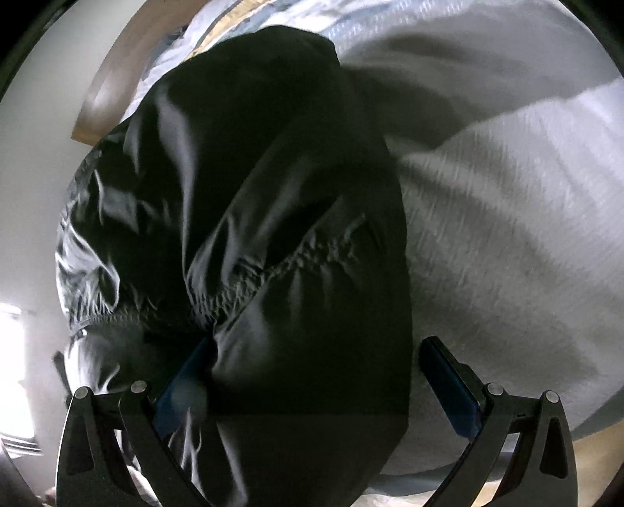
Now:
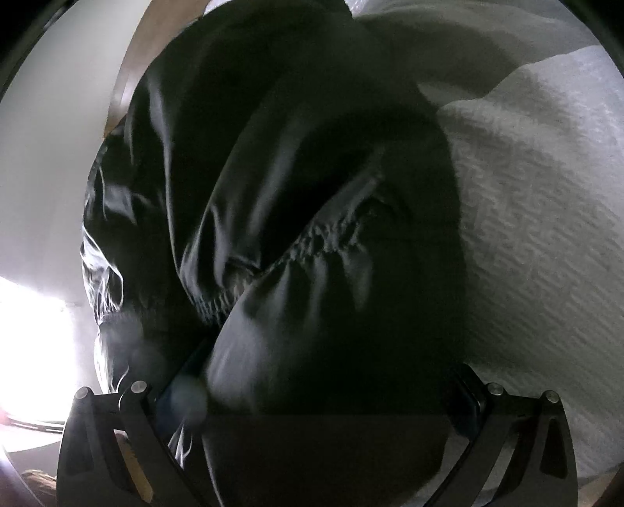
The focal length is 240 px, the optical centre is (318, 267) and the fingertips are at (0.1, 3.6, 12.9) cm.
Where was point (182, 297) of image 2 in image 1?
[175, 301]
